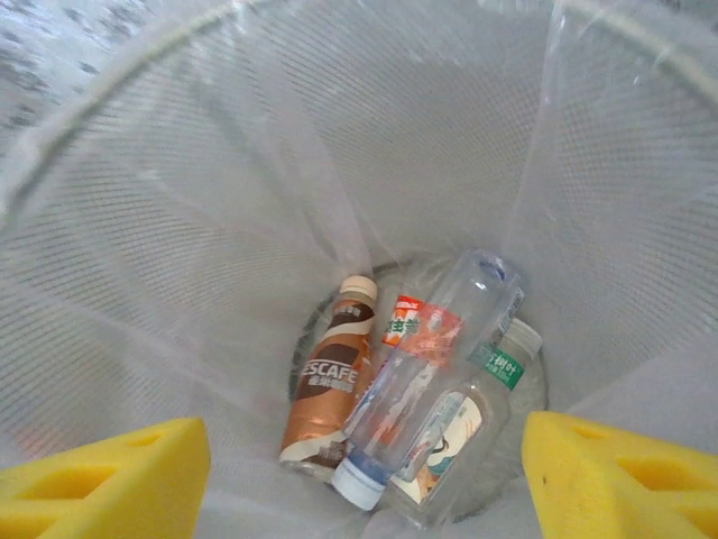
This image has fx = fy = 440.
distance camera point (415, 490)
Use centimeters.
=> I'd estimate 30 cm.
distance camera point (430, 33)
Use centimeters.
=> I'd estimate 16 cm.
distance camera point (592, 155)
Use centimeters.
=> I'd estimate 16 cm.
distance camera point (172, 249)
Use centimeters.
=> I'd estimate 23 cm.
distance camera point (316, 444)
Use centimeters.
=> I'd estimate 30 cm.
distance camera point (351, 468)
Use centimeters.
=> I'd estimate 27 cm.
